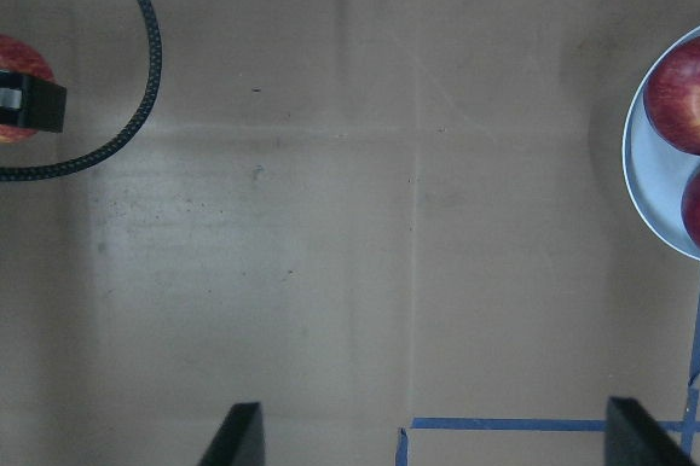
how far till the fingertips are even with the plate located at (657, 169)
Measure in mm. 256 millimeters.
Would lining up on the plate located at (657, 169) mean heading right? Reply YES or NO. YES.
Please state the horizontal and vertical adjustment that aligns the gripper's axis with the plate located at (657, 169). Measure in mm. 180 millimeters to the right, then 63 millimeters up.
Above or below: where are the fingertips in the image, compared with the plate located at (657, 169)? Below.
